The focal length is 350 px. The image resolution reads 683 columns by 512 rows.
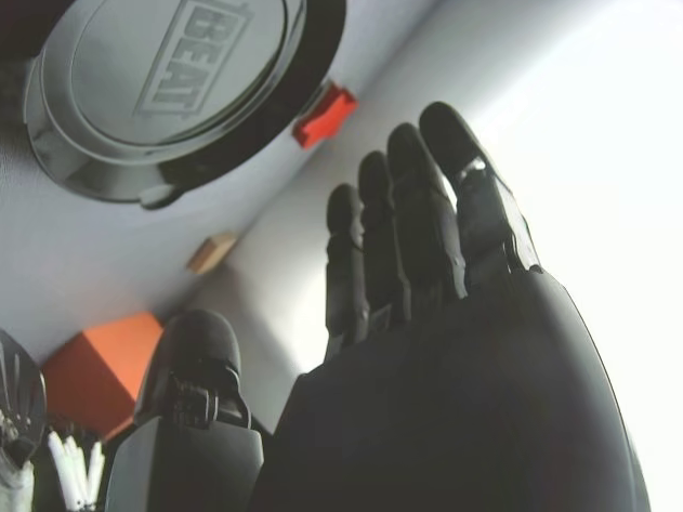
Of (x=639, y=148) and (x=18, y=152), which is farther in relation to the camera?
(x=639, y=148)

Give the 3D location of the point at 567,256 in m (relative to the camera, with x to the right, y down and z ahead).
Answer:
(0.237, 0.000, 0.359)

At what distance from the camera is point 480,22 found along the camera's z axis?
30.1cm

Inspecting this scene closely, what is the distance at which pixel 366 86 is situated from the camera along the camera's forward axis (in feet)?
1.098

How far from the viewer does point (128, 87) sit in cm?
16.4

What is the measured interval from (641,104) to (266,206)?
379 mm

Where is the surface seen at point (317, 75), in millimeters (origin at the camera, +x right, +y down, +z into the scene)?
(-14, -111, 227)

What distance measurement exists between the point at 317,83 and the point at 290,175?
18.2cm

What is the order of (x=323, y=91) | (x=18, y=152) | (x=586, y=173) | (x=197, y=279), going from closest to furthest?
(x=18, y=152)
(x=323, y=91)
(x=586, y=173)
(x=197, y=279)

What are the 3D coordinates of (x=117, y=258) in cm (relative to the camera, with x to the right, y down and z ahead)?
(-17.5, 0.2, 29.2)

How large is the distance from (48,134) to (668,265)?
1.562 feet

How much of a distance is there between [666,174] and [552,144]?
0.336 ft

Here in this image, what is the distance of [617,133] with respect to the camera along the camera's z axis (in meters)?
0.307

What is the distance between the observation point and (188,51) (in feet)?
0.556

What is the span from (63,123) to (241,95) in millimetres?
98

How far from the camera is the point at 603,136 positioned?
1.024 feet

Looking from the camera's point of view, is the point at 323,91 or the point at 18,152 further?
the point at 323,91

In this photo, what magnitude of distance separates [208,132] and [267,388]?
1.406 ft

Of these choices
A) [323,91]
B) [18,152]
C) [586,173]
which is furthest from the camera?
[586,173]

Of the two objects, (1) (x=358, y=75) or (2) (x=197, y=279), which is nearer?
(1) (x=358, y=75)

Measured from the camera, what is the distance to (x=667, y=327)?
0.344 meters

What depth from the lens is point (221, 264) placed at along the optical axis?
19.73 inches

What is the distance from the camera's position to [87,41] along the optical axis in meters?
0.135
